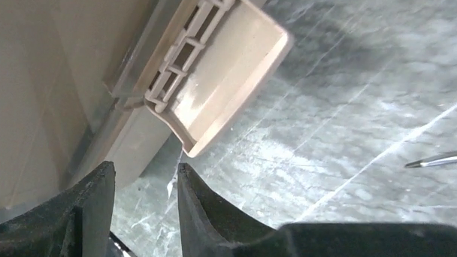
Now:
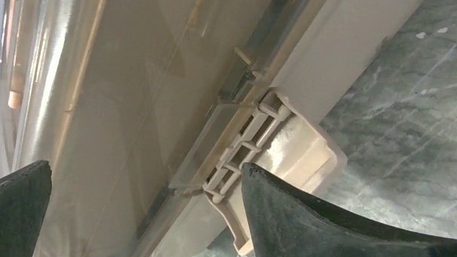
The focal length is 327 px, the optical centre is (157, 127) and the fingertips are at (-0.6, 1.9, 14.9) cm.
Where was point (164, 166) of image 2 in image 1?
[98, 84]
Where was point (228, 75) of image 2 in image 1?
out of view
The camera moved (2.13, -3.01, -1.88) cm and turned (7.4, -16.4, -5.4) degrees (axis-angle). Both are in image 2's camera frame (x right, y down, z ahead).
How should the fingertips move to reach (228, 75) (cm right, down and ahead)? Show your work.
Same point in image 1: out of view, so can't triangulate
Depth by eye ≈ 17.9 cm
Right of the camera = (x - centre x) · depth / focal length = (228 - 157) · 17.9 / 327 = 3.9 cm
Down from the camera = (y - centre y) · depth / focal length = (75 - 127) · 17.9 / 327 = -2.8 cm
From the fingertips = (right, down, depth) - fingertips = (3.9, -2.8, 17.9) - (-0.6, 1.9, 14.9) = (4.5, -4.7, 3.0) cm
Between the fingers? no
